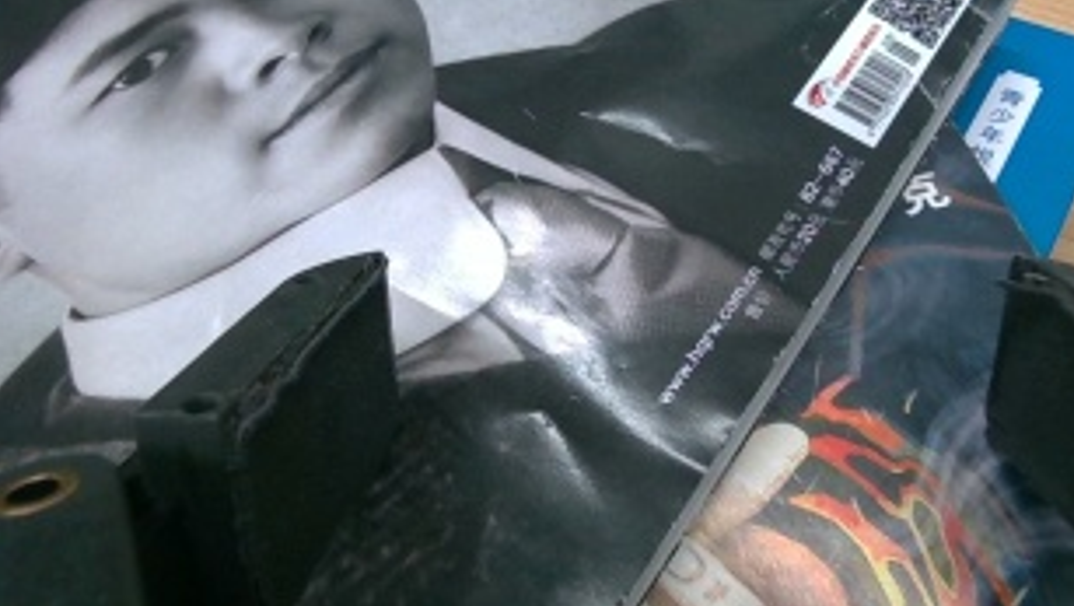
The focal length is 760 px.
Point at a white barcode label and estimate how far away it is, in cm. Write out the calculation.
Location: (865, 78)
Endpoints: (846, 27), (919, 76)
Apparent size = √((919 − 846)² + (76 − 27)²) = 88 px
Real size ≈ 1.4 cm
Depth = focal length × real size ÷ apparent size = 760 × 1.4 ÷ 88 = 12.1 cm
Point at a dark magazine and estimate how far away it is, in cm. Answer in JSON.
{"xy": [341, 47], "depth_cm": 13.9}
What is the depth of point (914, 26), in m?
0.124
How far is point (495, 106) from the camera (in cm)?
12.6
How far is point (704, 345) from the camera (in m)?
0.100
